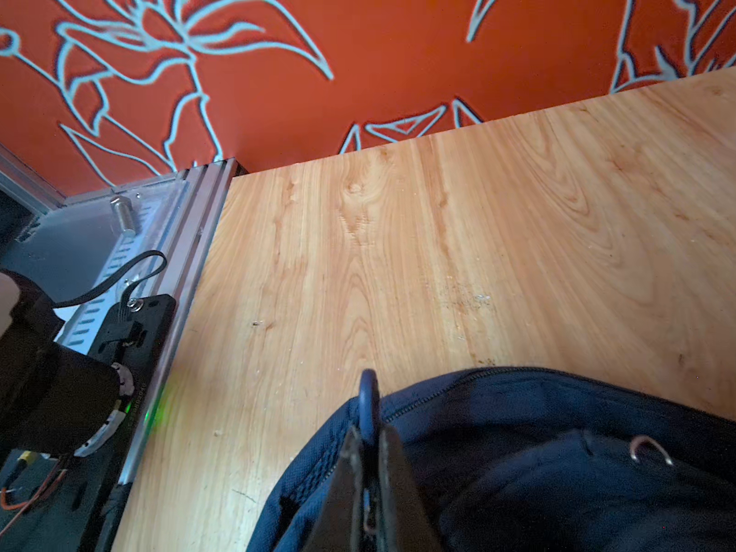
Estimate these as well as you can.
> Pixel <43, 515> and pixel <428, 169>: which one is nearer to the camera?
pixel <43, 515>
> the depth at pixel <673, 227>, in inches?
9.6
> closest to cam between pixel <587, 120> and pixel <549, 262>?
pixel <549, 262>
